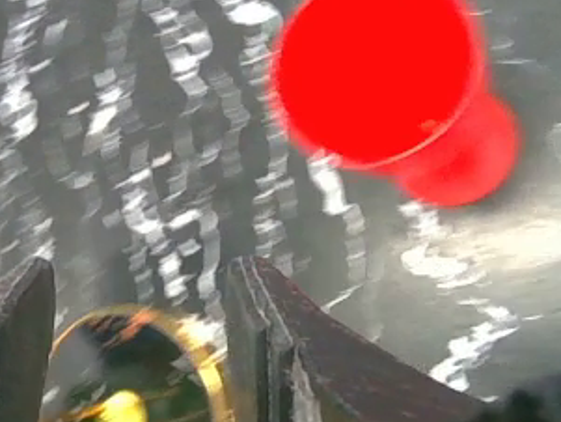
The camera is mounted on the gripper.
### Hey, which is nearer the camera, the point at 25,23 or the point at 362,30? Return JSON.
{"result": "point at 362,30"}

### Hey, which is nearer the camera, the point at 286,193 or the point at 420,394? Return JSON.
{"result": "point at 420,394"}

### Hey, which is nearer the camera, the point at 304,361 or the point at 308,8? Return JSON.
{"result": "point at 304,361"}

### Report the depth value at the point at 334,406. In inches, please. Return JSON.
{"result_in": 3.0}

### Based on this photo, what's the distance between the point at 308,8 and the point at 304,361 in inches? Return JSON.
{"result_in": 9.7}

